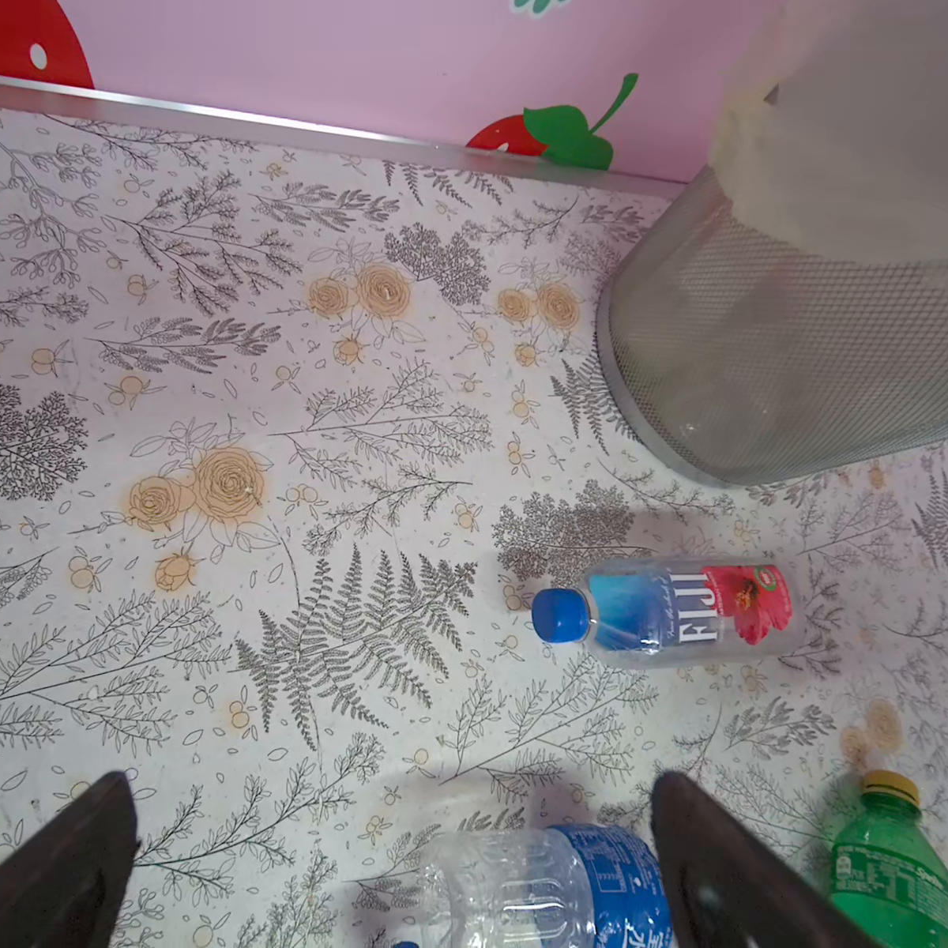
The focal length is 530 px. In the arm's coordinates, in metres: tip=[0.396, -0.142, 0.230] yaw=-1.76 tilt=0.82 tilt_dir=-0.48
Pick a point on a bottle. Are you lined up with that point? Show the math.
Bottle: at (891, 880)
Where the gripper would land if lowered vertically: (287, 713)
Gap right in the image ≈ 0.387 m
Gap up in the image ≈ -0.100 m
Image right, in the arm's axes = (cos(yaw), sin(yaw)) = (cos(-1.76), sin(-1.76)) = (-0.188, -0.982)
Image up, in the arm's axes = (-sin(yaw), cos(yaw)) = (0.982, -0.188)
Move = gap right · image right + gap up · image up = 0.387 · (-0.188, -0.982) + (-0.100) · (0.982, -0.188) = (-0.171, -0.361) m
New position = tip + move = (0.396, -0.142) + (-0.171, -0.361) = (0.225, -0.503) m
Distance to move = √((-0.171)² + (-0.361)²) = 0.399 m
Lined up (within 0.02 m)? 0.399 ≥ 0.02, so no
